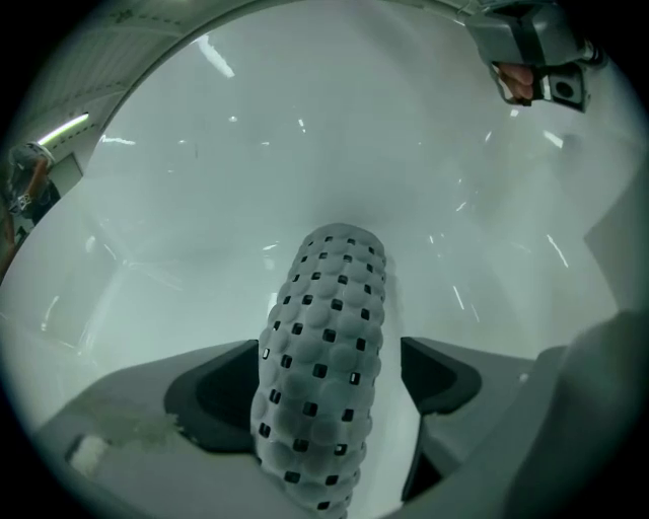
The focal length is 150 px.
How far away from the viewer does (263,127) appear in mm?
196
